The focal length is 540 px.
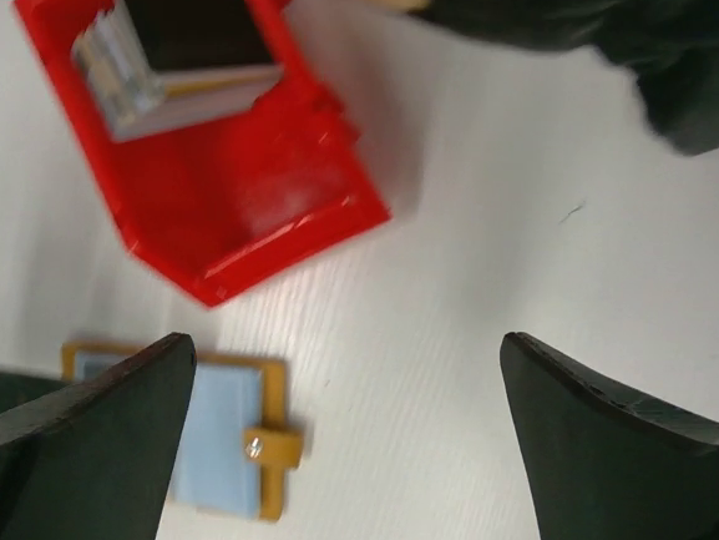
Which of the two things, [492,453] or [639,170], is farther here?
[492,453]

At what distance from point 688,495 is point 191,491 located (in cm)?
33.2

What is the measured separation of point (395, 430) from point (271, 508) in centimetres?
9.3

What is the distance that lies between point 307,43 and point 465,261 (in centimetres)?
15.8

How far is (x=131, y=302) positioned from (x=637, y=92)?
323mm

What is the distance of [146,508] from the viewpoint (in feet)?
0.37

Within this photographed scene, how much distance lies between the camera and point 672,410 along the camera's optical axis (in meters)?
0.09

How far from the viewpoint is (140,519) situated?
0.358ft

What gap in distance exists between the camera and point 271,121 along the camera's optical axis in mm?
323

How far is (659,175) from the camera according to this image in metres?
0.29

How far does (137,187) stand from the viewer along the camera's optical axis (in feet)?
0.92

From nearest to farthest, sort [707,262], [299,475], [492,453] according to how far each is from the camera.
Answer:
[707,262]
[492,453]
[299,475]

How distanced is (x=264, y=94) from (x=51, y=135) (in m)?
0.15

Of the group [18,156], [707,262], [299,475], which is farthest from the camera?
[18,156]

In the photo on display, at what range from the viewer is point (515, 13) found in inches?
10.22

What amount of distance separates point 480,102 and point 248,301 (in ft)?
0.59

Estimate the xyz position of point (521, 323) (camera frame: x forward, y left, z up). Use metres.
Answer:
(0.305, -0.091, -0.030)

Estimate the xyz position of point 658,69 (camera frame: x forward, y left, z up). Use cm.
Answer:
(25.4, -14.0, 9.4)

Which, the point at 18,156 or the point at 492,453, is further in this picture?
the point at 18,156

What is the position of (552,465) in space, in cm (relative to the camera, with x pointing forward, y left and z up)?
(11.2, -4.0, -4.1)

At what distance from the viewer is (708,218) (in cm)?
28.3

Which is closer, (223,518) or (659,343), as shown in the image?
(659,343)

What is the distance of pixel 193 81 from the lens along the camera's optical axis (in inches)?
10.83
